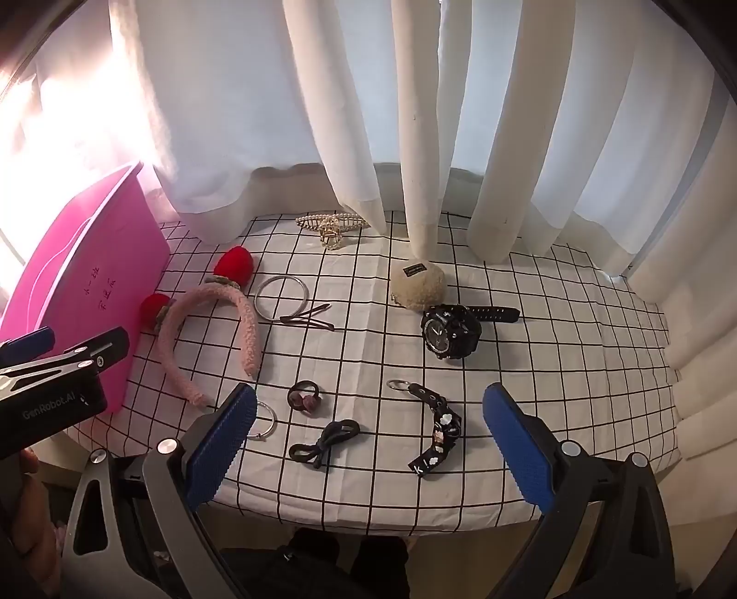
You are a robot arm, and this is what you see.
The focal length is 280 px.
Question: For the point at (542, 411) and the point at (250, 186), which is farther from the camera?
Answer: The point at (250, 186)

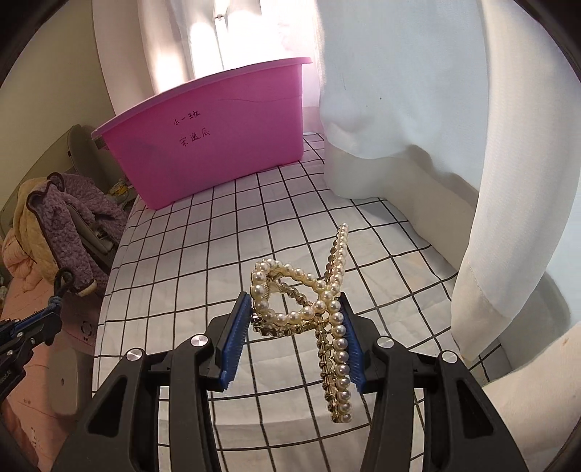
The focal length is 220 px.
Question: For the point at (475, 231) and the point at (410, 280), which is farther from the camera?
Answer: The point at (410, 280)

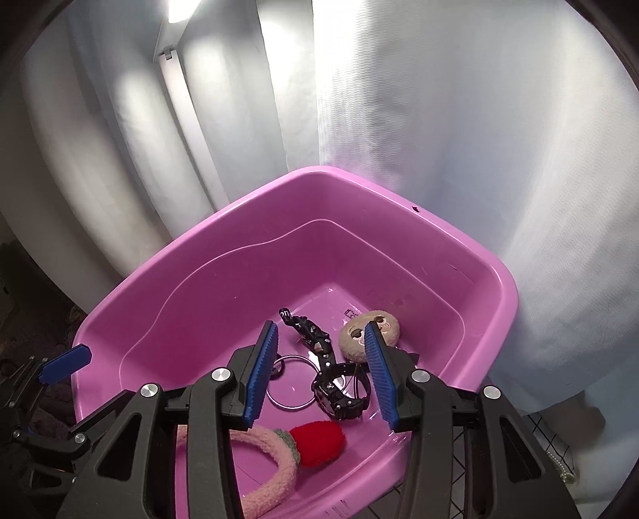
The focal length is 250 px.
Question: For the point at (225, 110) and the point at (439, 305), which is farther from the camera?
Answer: The point at (225, 110)

